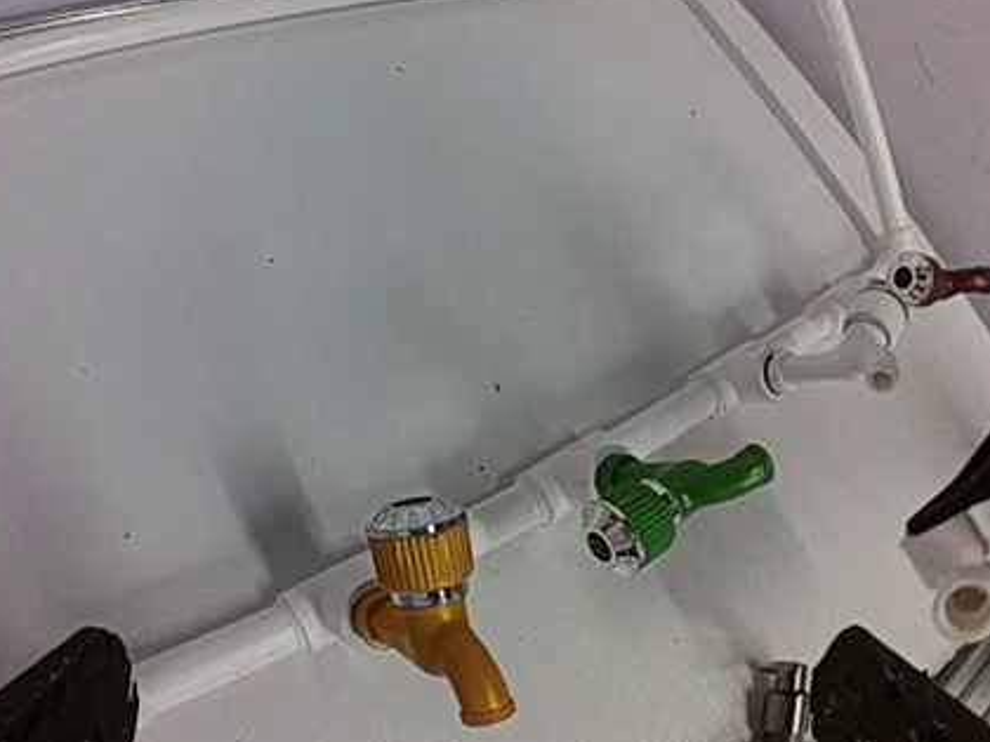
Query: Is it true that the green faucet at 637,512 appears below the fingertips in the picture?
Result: No.
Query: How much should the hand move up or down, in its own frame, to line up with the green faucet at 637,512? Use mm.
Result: 148 millimeters down.
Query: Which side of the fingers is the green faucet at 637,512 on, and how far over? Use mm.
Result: 67 millimeters to the right.
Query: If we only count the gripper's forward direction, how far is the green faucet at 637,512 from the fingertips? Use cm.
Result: 19.2 centimeters.
